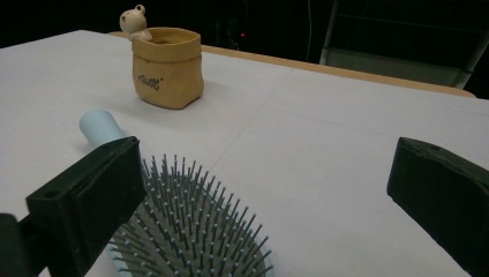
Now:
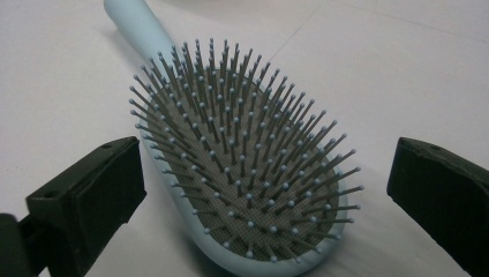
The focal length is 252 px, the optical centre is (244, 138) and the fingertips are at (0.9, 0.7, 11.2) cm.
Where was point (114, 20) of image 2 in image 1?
[86, 135]
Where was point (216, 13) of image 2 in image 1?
[174, 124]
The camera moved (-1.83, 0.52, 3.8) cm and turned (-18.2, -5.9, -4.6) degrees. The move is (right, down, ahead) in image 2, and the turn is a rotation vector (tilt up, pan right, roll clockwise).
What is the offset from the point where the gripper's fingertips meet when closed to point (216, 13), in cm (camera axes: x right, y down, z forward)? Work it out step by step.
Match in image 1: (174, 124)
Lens distortion: small
With the camera's turn undone = (174, 124) rotated by (18.2, 5.9, 4.6) degrees = (202, 36)
Disparity in y = 36 - 13 = 23 px
Pixels from centre = 36 - 138 = -102 px
Depth = (focal length × move down - pixels from centre × move ahead) / disparity = (252 × 0.52 - (-102) × 3.8) / 23 = (131.04 - (-387.6)) / 23 = 518.64 / 23 = 22.5 cm
Right of the camera = (x - centre x) × depth / focal length = (216 - 244) × 22.5 / 252 = -2.5 cm
Down from the camera = (y - centre y) × depth / focal length = (13 - 138) × 22.5 / 252 = -11.2 cm
From the fingertips = (right, down, depth) - fingertips = (-2.5, -11.2, 22.5) - (0.9, 0.7, 11.2) = (-3.4, -11.9, 11.3) cm
Would the fingertips close on that exact spot? no
